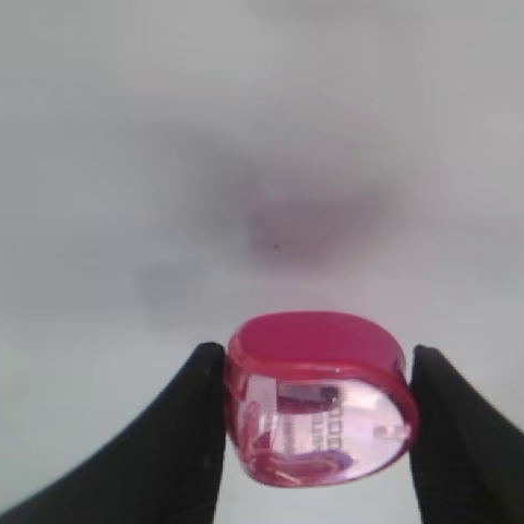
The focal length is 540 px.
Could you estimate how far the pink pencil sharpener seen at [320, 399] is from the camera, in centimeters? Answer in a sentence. From where the picture was taken, the pink pencil sharpener seen at [320, 399] is about 10 cm away.
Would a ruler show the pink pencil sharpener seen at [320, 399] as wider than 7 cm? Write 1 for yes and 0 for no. 0
